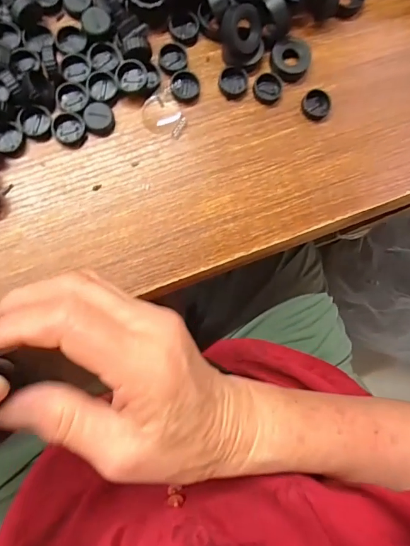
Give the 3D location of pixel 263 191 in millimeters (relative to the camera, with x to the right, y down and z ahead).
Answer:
(44, -60, 302)

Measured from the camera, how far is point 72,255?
0.916ft

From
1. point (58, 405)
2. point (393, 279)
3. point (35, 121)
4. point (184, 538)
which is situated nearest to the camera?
point (58, 405)

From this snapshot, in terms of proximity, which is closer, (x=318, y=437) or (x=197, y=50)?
(x=318, y=437)

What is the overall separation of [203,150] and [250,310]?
0.170m

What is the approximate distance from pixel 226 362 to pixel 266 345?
43 mm

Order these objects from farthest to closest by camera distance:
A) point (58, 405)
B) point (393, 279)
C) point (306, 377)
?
point (393, 279) > point (306, 377) > point (58, 405)

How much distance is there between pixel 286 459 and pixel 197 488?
0.088 metres

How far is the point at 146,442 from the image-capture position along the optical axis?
187 millimetres

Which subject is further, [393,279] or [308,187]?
[393,279]

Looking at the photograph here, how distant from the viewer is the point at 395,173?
1.043 ft

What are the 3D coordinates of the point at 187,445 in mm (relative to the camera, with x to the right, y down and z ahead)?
(-9, 83, 197)

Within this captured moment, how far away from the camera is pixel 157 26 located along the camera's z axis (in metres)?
0.303

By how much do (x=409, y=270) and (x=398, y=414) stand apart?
450mm

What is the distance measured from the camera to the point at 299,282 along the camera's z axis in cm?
40.9

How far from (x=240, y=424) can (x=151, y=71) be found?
9.80 inches

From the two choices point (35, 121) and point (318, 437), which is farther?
point (35, 121)

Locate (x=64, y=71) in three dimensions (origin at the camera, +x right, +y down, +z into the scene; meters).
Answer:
(-0.100, -0.144, 0.292)

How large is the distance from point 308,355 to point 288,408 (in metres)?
0.163

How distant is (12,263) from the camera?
0.273m

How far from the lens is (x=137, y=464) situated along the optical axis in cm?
18.7

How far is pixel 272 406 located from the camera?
0.240 m

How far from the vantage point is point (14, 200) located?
0.278 metres
